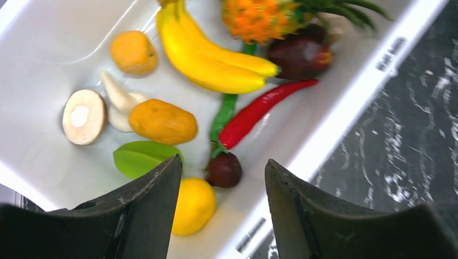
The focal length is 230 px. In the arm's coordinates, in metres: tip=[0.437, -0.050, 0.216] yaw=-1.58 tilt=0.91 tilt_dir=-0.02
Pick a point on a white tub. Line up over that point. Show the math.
White tub: at (58, 33)
Going straight down, the gripper lands at: (222, 150)
Error right in the picture ~ -0.187 m
Error up in the picture ~ 0.134 m
Picture right, in the arm's axes = (cos(yaw), sin(yaw)) = (cos(-1.58), sin(-1.58)) = (-0.009, -1.000)
Picture up, in the arm's axes = (-sin(yaw), cos(yaw)) = (1.000, -0.009)
Move = error right * picture right + error up * picture up = -0.187 * (-0.009, -1.000) + 0.134 * (1.000, -0.009) = (0.136, 0.186) m
Goal = tip + move = (0.437, -0.050) + (0.136, 0.186) = (0.573, 0.136) m
Length of the move = sqrt(0.136**2 + 0.186**2) = 0.230 m
Lined up already (within 0.02 m)? 0.230 >= 0.02, so no
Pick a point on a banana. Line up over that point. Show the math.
Banana: at (221, 77)
Going straight down, the gripper lands at: (222, 150)
Error right in the picture ~ -0.001 m
Error up in the picture ~ 0.091 m
Picture right, in the arm's axes = (cos(yaw), sin(yaw)) = (cos(-1.58), sin(-1.58)) = (-0.009, -1.000)
Picture up, in the arm's axes = (-sin(yaw), cos(yaw)) = (1.000, -0.009)
Move = error right * picture right + error up * picture up = -0.001 * (-0.009, -1.000) + 0.091 * (1.000, -0.009) = (0.091, 0.000) m
Goal = tip + move = (0.437, -0.050) + (0.091, 0.000) = (0.528, -0.050) m
Length of the move = sqrt(0.091**2 + 0.000**2) = 0.091 m
Lined up already (within 0.02 m)? 0.091 >= 0.02, so no
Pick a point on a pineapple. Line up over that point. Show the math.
Pineapple: at (260, 20)
Going straight down, the gripper lands at: (222, 150)
Error right in the picture ~ 0.042 m
Error up in the picture ~ 0.148 m
Picture right, in the arm's axes = (cos(yaw), sin(yaw)) = (cos(-1.58), sin(-1.58)) = (-0.009, -1.000)
Picture up, in the arm's axes = (-sin(yaw), cos(yaw)) = (1.000, -0.009)
Move = error right * picture right + error up * picture up = 0.042 * (-0.009, -1.000) + 0.148 * (1.000, -0.009) = (0.148, -0.043) m
Goal = tip + move = (0.437, -0.050) + (0.148, -0.043) = (0.585, -0.093) m
Length of the move = sqrt(0.148**2 + (-0.043)**2) = 0.154 m
Lined up already (within 0.02 m)? 0.154 >= 0.02, so no
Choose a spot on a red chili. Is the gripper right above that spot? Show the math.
Red chili: at (239, 127)
Going straight down, the gripper lands at: (222, 150)
Error right in the picture ~ 0.023 m
Error up in the picture ~ 0.032 m
Picture right, in the arm's axes = (cos(yaw), sin(yaw)) = (cos(-1.58), sin(-1.58)) = (-0.009, -1.000)
Picture up, in the arm's axes = (-sin(yaw), cos(yaw)) = (1.000, -0.009)
Move = error right * picture right + error up * picture up = 0.023 * (-0.009, -1.000) + 0.032 * (1.000, -0.009) = (0.032, -0.023) m
Goal = tip + move = (0.437, -0.050) + (0.032, -0.023) = (0.469, -0.073) m
Length of the move = sqrt(0.032**2 + (-0.023)**2) = 0.039 m
Lined up (within 0.02 m)? 0.039 >= 0.02, so no
